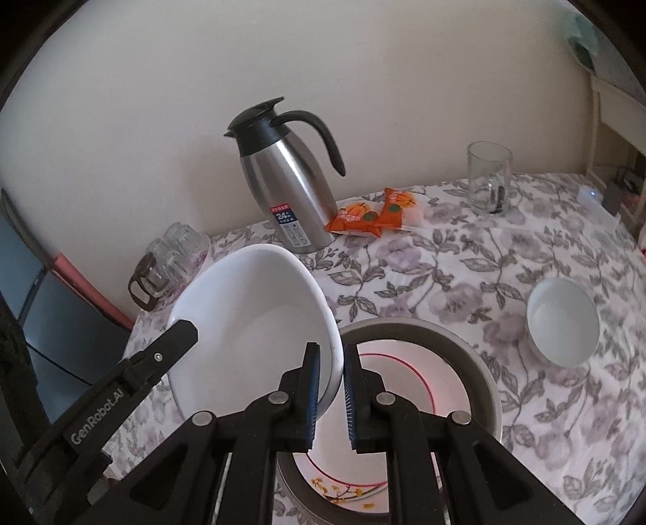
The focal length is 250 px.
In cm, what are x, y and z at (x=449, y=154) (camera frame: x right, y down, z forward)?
(25.9, -27.8, 43.0)

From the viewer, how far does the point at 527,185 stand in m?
0.365

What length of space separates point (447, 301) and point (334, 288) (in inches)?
6.79

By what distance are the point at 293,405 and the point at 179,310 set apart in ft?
0.351

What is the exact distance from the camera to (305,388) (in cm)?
8.6

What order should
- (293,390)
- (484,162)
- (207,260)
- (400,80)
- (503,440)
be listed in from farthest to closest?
(207,260) → (400,80) → (484,162) → (503,440) → (293,390)

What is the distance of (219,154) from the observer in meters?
0.474

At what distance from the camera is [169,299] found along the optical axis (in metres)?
0.553

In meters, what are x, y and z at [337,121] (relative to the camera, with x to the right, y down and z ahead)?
(0.020, -0.321, 0.412)

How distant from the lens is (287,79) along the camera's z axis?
13.62 inches

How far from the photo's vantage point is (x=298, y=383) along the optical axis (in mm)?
89

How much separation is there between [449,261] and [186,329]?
348 millimetres

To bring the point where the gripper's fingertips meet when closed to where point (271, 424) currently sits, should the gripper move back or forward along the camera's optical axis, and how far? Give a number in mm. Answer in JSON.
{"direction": "back", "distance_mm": 63}

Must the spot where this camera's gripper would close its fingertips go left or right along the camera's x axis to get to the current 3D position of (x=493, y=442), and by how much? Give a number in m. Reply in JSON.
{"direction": "right", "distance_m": 0.048}

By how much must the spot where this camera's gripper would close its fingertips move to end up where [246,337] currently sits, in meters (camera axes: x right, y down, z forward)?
(-0.059, 0.001, 0.040)

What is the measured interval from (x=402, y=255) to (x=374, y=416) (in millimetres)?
328

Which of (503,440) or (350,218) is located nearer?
(503,440)

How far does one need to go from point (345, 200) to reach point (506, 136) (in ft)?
1.336

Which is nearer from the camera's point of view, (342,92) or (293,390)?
(293,390)

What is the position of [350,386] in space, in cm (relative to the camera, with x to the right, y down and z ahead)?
(0.9, 3.9, 9.0)

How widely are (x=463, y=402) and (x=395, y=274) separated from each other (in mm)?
223

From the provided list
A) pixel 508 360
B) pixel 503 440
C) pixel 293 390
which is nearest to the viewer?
pixel 293 390

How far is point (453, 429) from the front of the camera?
0.197 feet

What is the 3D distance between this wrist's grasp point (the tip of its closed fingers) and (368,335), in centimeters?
14.2

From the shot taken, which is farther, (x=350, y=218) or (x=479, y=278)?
(x=350, y=218)

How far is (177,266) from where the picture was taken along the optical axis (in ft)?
1.705

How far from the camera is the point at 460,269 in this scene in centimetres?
32.8
